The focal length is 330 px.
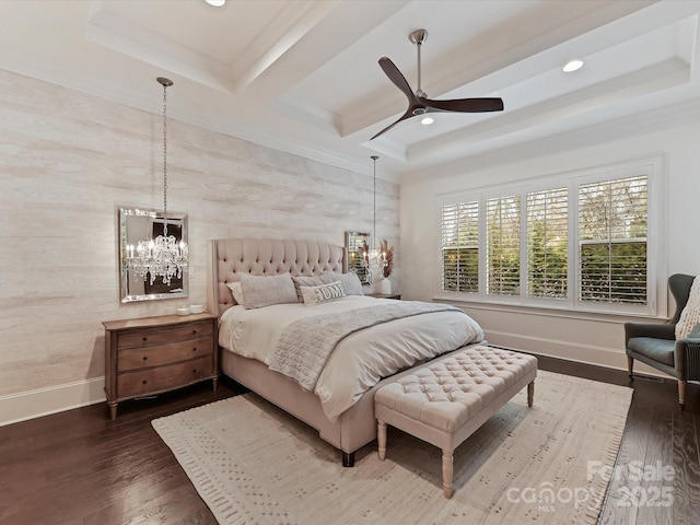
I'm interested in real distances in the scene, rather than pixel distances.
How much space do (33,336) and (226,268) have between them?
1742mm

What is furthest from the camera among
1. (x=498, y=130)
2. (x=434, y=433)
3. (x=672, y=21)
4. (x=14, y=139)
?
(x=498, y=130)

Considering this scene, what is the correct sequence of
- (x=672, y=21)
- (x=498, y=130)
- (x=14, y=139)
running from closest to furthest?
1. (x=672, y=21)
2. (x=14, y=139)
3. (x=498, y=130)

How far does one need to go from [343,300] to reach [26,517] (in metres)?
2.93

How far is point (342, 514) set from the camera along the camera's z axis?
174cm

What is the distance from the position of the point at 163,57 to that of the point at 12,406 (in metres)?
3.25

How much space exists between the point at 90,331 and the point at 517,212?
5.49 meters

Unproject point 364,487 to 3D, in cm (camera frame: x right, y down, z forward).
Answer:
(9, 134, 194)

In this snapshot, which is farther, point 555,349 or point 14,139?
point 555,349

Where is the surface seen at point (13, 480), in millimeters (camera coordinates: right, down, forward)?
(-2066, 1341, 1998)

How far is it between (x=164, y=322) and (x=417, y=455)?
98.5 inches

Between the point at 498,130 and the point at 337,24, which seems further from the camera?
the point at 498,130

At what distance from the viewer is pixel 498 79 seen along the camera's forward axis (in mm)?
3131

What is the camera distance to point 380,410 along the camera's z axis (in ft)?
7.13

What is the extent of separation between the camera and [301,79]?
3018mm

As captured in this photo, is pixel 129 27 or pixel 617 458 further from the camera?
pixel 129 27

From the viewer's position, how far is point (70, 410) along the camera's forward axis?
2928 mm

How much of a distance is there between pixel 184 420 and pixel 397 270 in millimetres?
4501

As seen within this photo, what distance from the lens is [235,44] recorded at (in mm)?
2904

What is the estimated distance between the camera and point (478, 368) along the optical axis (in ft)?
8.45

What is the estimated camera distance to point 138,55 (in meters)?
2.78

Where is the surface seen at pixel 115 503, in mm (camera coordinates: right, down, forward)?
(-1313, 1350, 1820)

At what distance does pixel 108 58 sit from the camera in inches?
109
